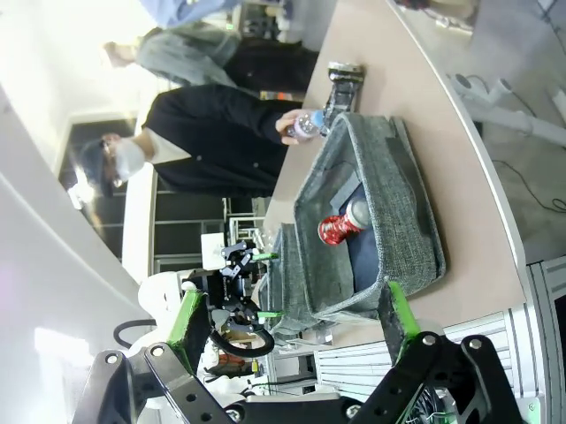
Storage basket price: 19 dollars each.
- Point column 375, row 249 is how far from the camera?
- 0.48 meters
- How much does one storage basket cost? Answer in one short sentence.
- One storage basket costs 19 dollars.
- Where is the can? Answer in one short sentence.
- The can is in a grey fabric basket.
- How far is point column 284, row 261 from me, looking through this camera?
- 0.65 meters
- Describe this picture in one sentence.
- A gripper camera's sideways view shows fabric baskets on a table, with a person in dark clothes and a face mask holding a bottle and other robot equipment nearby.
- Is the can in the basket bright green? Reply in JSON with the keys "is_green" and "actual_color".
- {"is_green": false, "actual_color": "red"}
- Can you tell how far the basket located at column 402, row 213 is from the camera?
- 0.33 meters
